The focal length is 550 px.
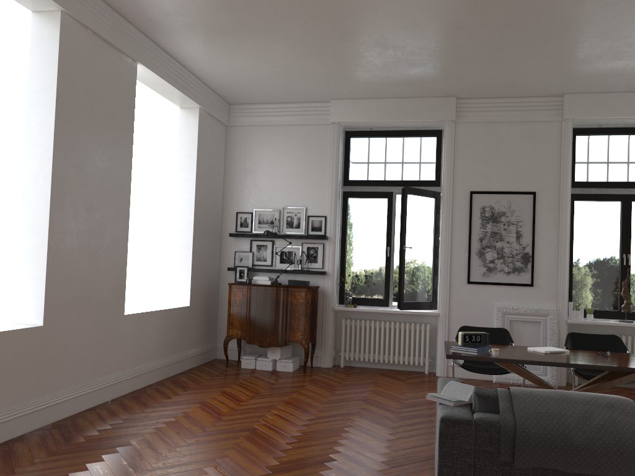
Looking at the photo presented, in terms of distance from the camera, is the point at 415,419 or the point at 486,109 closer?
the point at 415,419

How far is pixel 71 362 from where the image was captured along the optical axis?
5139mm

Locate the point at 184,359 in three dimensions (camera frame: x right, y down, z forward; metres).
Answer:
(-1.80, 1.48, 7.44)

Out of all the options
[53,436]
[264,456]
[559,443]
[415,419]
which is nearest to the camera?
[559,443]

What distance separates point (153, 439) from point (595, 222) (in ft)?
21.3

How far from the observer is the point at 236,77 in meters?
7.39

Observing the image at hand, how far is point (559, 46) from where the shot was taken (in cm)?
601

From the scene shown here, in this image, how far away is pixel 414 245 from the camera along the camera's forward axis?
25.9ft

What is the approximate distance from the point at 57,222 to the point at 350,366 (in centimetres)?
488

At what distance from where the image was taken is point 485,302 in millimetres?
7752

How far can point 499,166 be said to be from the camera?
7796mm

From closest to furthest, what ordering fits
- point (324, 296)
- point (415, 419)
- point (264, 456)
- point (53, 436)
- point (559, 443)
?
1. point (559, 443)
2. point (264, 456)
3. point (53, 436)
4. point (415, 419)
5. point (324, 296)

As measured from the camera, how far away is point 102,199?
554 centimetres

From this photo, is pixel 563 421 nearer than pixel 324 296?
Yes

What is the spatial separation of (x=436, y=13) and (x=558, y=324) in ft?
14.8

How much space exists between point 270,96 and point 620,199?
5214 millimetres

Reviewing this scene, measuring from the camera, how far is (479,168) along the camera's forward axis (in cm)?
785

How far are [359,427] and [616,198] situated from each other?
16.9ft

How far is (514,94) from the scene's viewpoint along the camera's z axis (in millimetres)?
7640

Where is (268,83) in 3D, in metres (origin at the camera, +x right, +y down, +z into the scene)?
(-0.68, -2.30, 7.59)

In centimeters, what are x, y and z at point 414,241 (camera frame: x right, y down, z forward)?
(139, -12, 789)

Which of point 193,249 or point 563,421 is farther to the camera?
point 193,249

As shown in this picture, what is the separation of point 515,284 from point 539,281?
1.10 ft
